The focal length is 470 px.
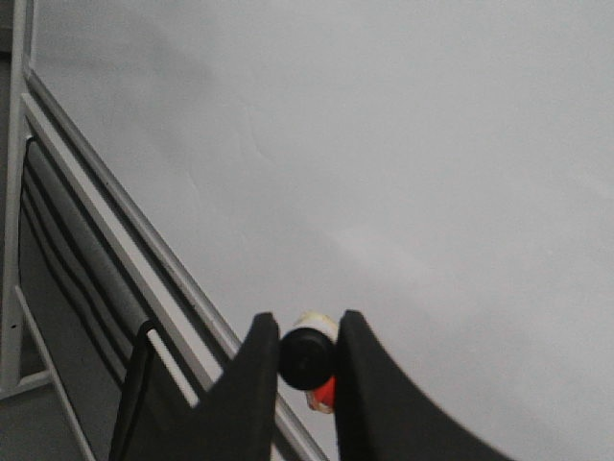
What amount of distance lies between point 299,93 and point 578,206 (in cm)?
17.1

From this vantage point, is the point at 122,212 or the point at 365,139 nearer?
the point at 365,139

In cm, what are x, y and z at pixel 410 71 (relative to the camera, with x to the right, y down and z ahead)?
(5.0, -7.5, 23.9)

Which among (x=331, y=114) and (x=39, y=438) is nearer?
(x=331, y=114)

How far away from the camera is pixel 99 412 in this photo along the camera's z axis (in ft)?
1.982

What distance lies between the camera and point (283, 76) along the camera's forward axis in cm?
30.3

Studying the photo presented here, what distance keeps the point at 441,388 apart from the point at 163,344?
12.50 inches

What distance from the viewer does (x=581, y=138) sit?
7.45 inches

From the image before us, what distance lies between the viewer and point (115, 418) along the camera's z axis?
1.860ft

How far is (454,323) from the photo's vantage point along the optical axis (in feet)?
0.784

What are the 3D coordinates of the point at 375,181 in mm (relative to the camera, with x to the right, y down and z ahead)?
(36, -22, 262)

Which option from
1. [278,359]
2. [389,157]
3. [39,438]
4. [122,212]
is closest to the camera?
[278,359]

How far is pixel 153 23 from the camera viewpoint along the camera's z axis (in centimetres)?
40.9

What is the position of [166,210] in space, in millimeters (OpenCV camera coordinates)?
(-132, -9, 431)

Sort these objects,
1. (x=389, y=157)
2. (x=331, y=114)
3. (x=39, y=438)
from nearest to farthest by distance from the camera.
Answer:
(x=389, y=157) < (x=331, y=114) < (x=39, y=438)

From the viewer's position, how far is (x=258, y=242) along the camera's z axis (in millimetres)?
340

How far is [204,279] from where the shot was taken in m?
0.397

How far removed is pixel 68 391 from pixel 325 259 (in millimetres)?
584

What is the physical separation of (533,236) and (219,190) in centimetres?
23.5

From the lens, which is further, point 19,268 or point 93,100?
point 19,268

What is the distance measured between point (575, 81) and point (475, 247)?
8.2cm

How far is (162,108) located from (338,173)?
8.28 inches

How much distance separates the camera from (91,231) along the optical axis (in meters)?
0.568
